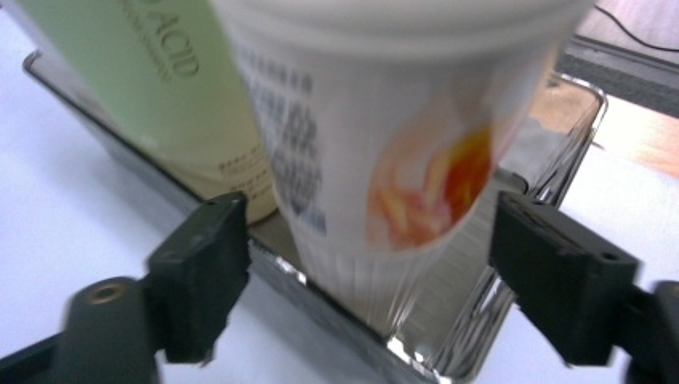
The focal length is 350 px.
[request] What is the depth value of the pale green bottle at (x=151, y=88) in mm? Leave out the unit.
[reply] 120
[request] How far is the spot at (x=140, y=160) located from the pale green bottle at (x=151, y=88) in mm? Leave out the unit.
[reply] 45
[request] Does the spot at (x=258, y=268) appear deeper in the image than the spot at (x=237, y=122)?
[reply] yes
[request] Quick one: depth of the spot at (x=119, y=92) in mm? Leave out the unit.
[reply] 123
[request] Tell me how far into the scene the spot at (x=457, y=306) sits, measured from the camera. (in mm) Leave out the unit.
[reply] 184
